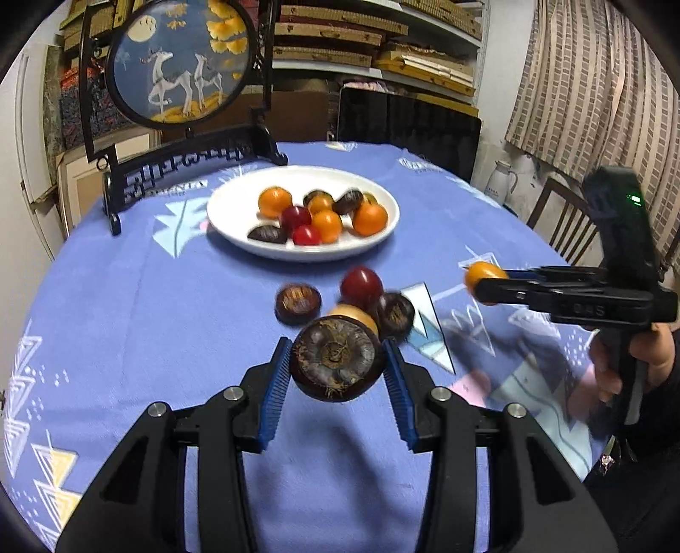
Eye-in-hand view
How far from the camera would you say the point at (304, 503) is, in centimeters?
11.5 cm.

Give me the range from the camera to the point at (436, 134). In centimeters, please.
128.2 cm.

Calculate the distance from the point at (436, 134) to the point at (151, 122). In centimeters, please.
145.1 cm.

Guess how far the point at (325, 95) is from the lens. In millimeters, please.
1057 mm.

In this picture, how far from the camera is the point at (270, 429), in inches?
2.9 in.

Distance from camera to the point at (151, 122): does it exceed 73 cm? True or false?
False.

